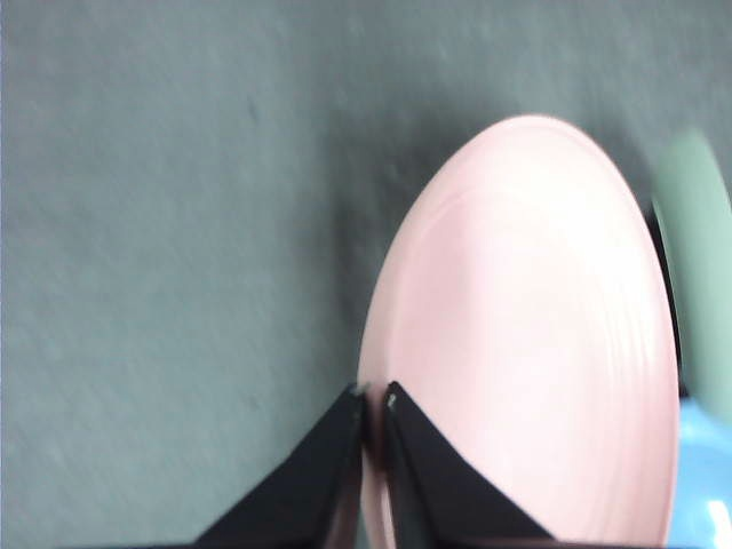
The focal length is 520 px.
the pink plate at (538, 344) depth - 186 mm
sensor-to-point (543, 501) distance - 180 mm
point (582, 434) z-depth - 205 mm
range to point (134, 332) - 406 mm
point (225, 379) camera range - 404 mm
